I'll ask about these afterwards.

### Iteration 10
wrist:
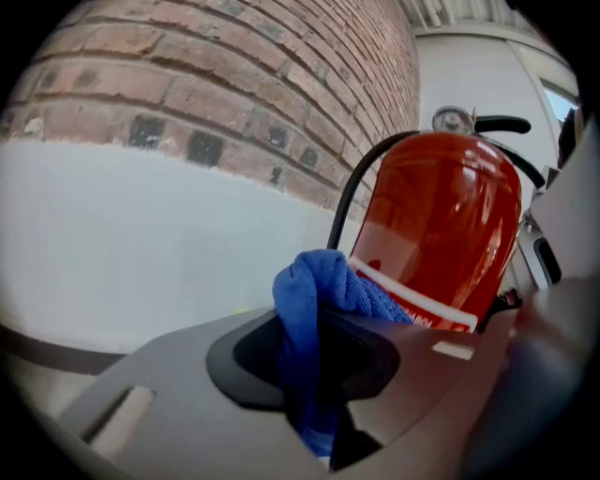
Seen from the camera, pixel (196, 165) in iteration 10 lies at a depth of 140 mm.

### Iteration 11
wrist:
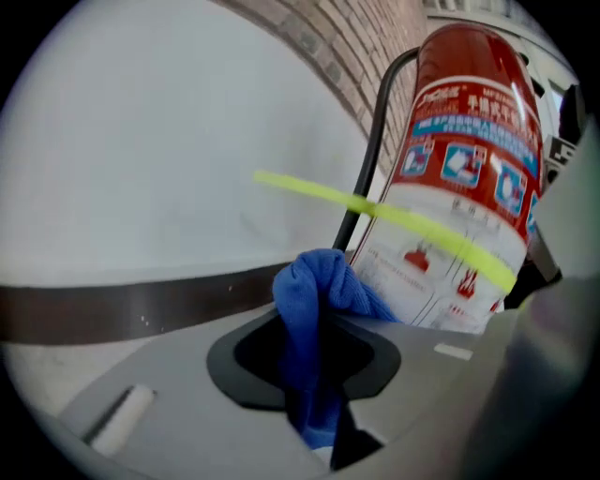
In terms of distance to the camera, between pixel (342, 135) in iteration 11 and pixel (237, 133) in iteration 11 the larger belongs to pixel (342, 135) in iteration 11.
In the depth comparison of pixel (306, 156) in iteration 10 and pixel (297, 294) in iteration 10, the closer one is pixel (297, 294) in iteration 10.
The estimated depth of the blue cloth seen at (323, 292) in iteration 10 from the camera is 90 mm.
